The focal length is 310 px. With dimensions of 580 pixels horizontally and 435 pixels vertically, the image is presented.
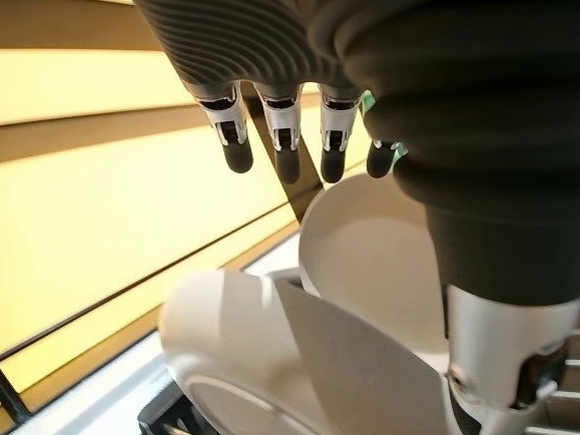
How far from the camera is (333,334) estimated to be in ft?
0.42

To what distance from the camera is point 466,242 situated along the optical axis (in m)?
0.07

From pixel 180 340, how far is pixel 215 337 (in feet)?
0.09

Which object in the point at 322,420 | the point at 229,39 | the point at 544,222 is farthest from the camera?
the point at 322,420

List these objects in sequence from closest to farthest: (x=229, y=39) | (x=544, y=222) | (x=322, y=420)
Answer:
(x=544, y=222) < (x=229, y=39) < (x=322, y=420)

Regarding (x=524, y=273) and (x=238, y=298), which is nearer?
(x=524, y=273)

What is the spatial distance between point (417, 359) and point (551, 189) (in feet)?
0.31

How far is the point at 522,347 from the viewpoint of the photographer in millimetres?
71

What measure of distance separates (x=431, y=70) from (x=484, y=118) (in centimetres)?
1.2

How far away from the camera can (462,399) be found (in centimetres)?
8.8

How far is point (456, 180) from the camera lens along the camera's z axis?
61 millimetres

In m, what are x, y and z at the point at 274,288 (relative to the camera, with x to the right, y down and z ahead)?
(-0.007, 0.034, 0.149)

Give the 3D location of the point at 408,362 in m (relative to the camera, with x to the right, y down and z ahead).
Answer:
(0.048, 0.059, 0.122)

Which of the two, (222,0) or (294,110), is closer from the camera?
(222,0)

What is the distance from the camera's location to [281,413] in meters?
0.13

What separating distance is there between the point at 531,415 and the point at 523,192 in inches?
2.67

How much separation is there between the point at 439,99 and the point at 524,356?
0.209ft

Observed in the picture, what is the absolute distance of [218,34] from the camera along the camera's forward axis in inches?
3.37

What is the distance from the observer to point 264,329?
0.14 metres

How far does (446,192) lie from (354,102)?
96 millimetres

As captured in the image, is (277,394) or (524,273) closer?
(524,273)

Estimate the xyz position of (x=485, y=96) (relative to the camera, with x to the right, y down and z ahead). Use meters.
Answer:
(0.032, -0.020, 0.052)

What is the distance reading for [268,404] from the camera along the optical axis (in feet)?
0.45
